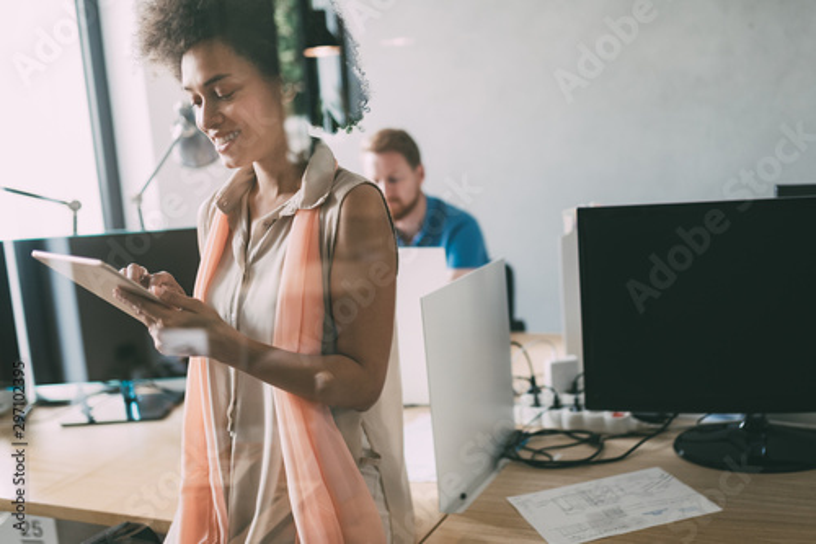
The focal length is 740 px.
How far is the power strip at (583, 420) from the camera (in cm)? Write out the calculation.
Edges: (539, 419), (639, 425)
Physical size ~ 19.9 cm
Size in pixels = sqrt((639 - 539)**2 + (425 - 419)**2) = 100 px
Distance = focal length * physical size / size in pixels = 740 * 19.9 / 100 = 147.3 cm
